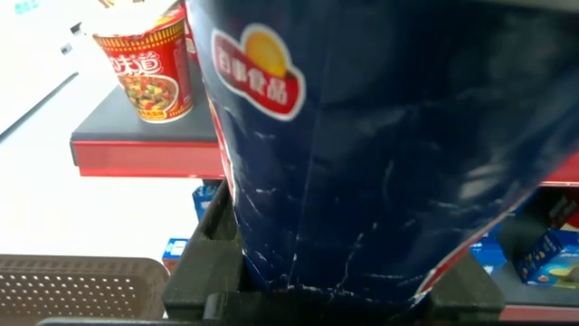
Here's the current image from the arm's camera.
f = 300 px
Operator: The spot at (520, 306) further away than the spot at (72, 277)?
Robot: yes
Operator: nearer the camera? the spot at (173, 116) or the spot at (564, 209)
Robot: the spot at (173, 116)
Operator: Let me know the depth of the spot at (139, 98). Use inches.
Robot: around 12.0 inches
